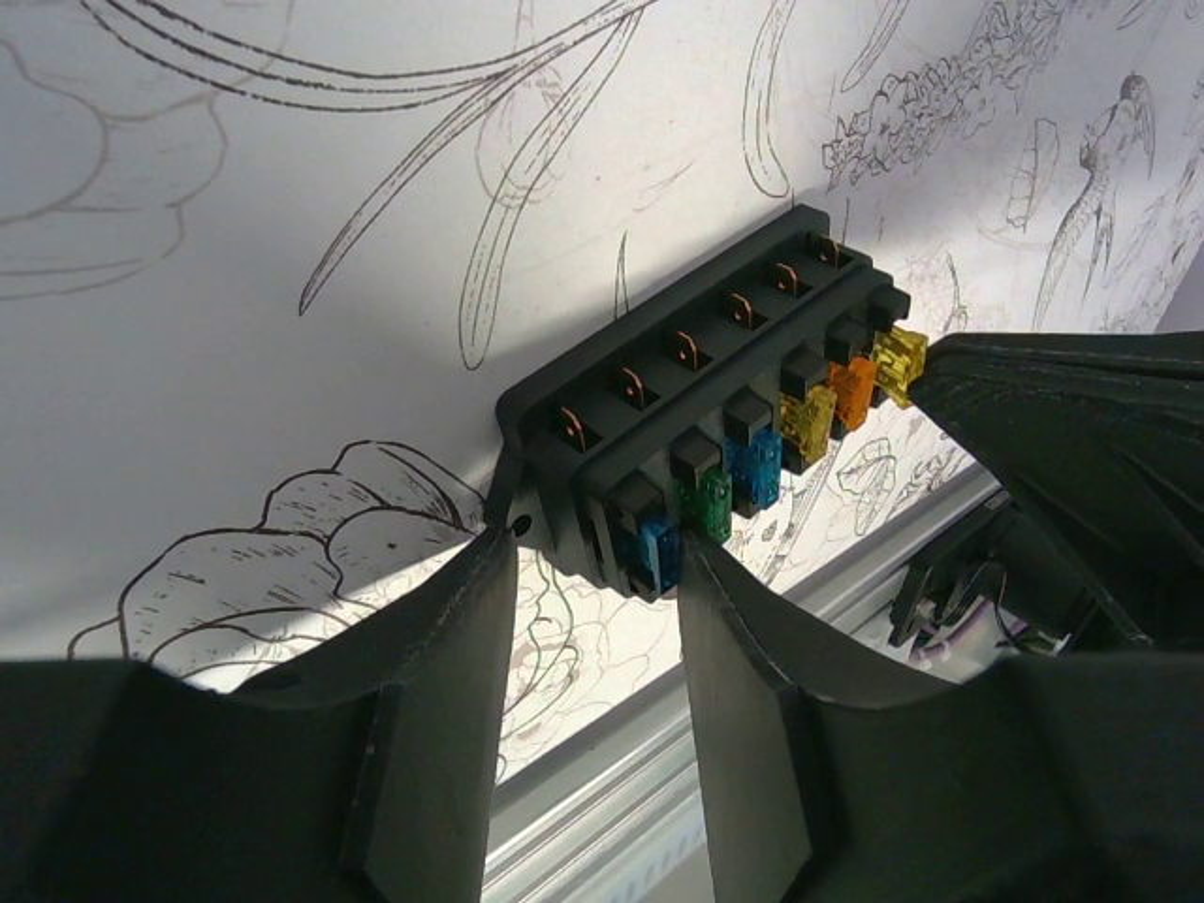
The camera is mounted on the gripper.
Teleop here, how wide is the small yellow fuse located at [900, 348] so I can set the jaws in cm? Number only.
1.1
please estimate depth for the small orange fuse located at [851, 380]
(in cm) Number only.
16.5
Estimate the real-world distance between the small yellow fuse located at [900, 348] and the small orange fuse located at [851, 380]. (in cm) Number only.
1.4
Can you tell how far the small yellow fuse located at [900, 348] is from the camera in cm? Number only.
16.6
